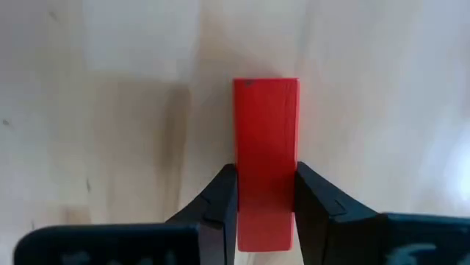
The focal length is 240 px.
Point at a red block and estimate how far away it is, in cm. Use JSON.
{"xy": [265, 96], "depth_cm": 8.9}
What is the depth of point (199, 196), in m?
0.074
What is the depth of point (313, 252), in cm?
7.2
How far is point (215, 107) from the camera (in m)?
0.102
